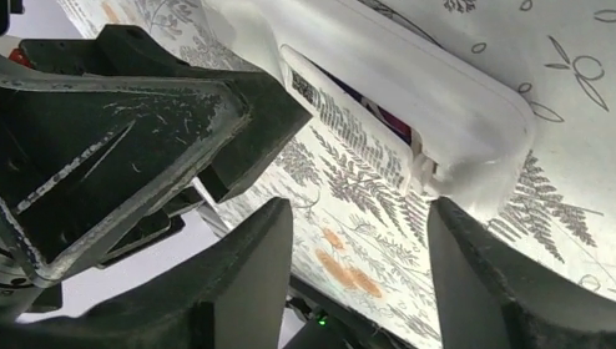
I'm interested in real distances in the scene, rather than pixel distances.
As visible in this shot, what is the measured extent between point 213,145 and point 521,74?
8.9 centimetres

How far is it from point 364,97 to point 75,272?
0.363ft

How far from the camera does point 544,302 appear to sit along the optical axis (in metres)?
0.075

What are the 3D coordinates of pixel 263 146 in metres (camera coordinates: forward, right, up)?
(0.231, -0.018, 0.012)

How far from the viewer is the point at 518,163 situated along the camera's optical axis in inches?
5.35

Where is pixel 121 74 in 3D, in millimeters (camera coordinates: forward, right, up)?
(258, -86, 47)

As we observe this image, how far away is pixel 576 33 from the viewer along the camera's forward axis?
0.356ft

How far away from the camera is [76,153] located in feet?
0.596

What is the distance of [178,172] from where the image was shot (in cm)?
16.5

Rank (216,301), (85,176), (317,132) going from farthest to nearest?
1. (317,132)
2. (85,176)
3. (216,301)

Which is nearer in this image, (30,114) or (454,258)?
(454,258)

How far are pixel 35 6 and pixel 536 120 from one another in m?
0.576

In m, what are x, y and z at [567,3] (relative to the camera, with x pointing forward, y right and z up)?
(0.105, 0.054, 0.036)

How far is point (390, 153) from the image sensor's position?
15.0 cm

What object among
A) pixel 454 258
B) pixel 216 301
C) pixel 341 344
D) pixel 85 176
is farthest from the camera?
pixel 341 344

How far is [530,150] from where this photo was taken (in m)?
0.145

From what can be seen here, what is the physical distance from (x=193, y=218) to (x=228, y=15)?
564 mm

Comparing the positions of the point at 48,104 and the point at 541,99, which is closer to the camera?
the point at 541,99

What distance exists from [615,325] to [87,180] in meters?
0.160

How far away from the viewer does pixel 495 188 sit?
0.466 feet

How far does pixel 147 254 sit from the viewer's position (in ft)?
2.245

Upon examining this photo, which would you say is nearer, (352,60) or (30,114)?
(352,60)
